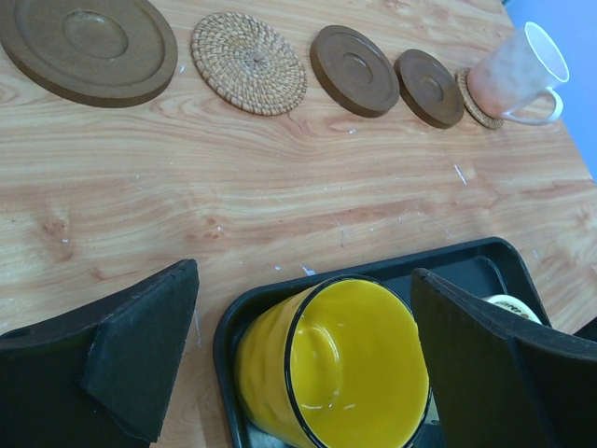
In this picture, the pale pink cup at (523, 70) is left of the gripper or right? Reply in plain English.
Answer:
My answer: right.
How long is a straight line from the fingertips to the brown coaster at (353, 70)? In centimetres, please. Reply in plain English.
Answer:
I'd put it at 30.2 centimetres.
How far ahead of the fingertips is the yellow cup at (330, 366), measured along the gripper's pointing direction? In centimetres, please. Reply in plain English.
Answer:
0.6 centimetres forward.
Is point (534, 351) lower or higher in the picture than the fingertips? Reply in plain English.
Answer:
In the picture, point (534, 351) appears lower than the fingertips.
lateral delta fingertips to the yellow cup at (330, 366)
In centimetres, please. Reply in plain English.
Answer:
Something like 1.9 centimetres to the right.
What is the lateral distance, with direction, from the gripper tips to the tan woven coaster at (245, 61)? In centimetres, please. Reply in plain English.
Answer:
Probably 5.5 centimetres to the left.
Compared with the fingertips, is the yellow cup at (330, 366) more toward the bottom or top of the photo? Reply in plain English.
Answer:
The yellow cup at (330, 366) is nearer the bottom of the photo than the fingertips.
